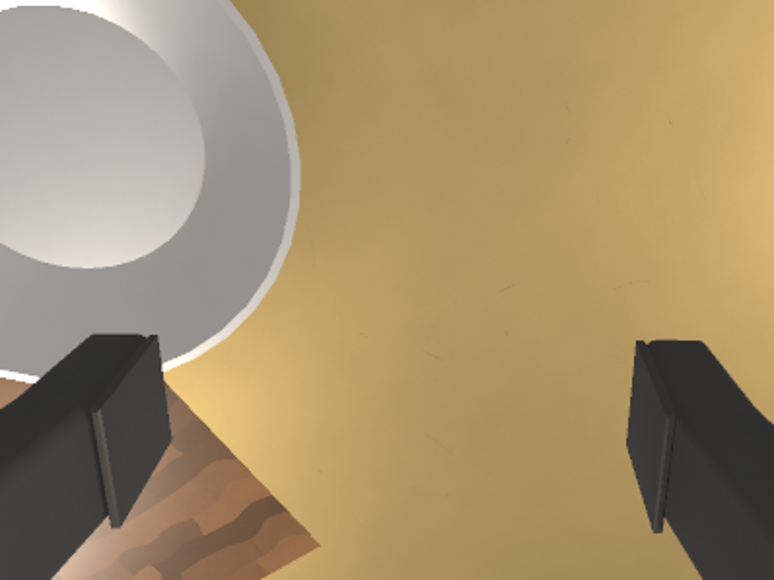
The separation between the fingertips and the plate seen at (55,133) measures 19.6 cm.
